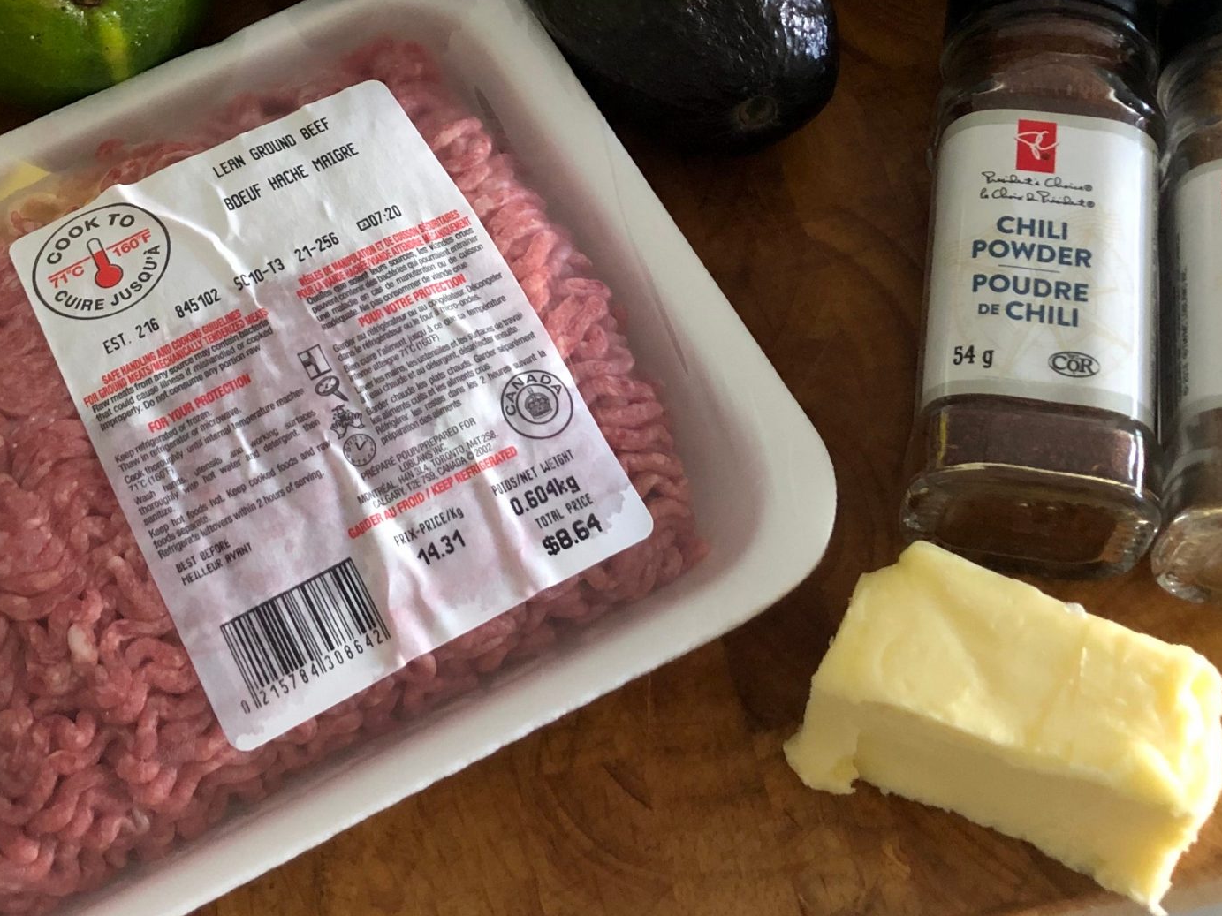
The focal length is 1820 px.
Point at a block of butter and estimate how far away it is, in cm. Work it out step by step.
Location: (1020, 721)
Opposite edges: (834, 648), (1218, 793)
Span in the image = √((1218 − 834)² + (793 − 648)²) = 410 px
Physical span ≈ 6.5 cm
Distance = focal length × physical span / span in the image = 1820 × 6.5 / 410 = 28.9 cm
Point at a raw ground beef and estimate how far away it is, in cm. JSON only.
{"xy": [11, 596], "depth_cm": 29.7}
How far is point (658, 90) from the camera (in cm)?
34.3
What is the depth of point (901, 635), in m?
0.29
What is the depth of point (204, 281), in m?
0.32
